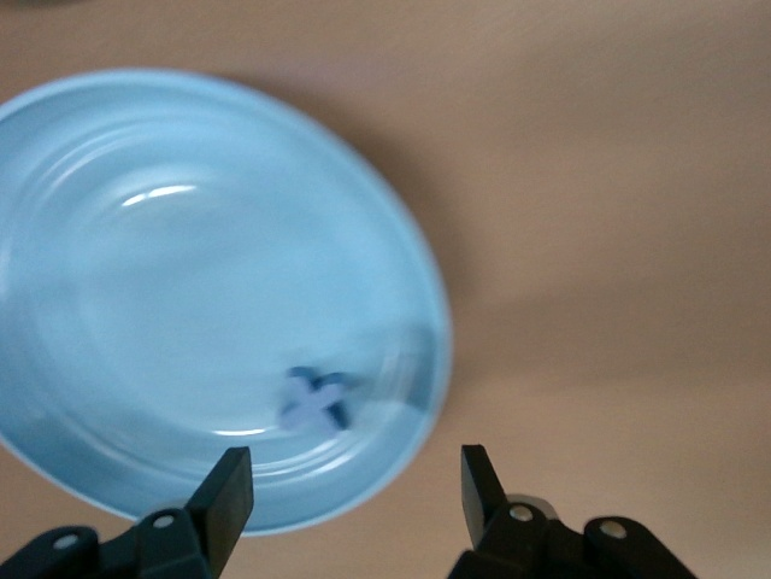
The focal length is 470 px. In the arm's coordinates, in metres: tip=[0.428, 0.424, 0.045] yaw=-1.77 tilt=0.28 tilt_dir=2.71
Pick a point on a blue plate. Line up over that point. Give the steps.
Blue plate: at (199, 244)
Where the gripper would land: (368, 397)
Offset right in the image ≈ -0.063 m
Offset up in the image ≈ 0.067 m
Image right, in the arm's axes = (cos(yaw), sin(yaw)) = (cos(-1.77), sin(-1.77)) = (-0.198, -0.980)
Image up, in the arm's axes = (-sin(yaw), cos(yaw)) = (0.980, -0.198)
Move = offset right × image right + offset up × image up = -0.063 × (-0.198, -0.980) + 0.067 × (0.980, -0.198) = (0.078, 0.048) m
Target = tip + move = (0.428, 0.424) + (0.078, 0.048) = (0.506, 0.472) m
Length of the move = √(0.078² + 0.048²) = 0.092 m
Already lined up (within 0.02 m)? 0.092 ≥ 0.02, so no
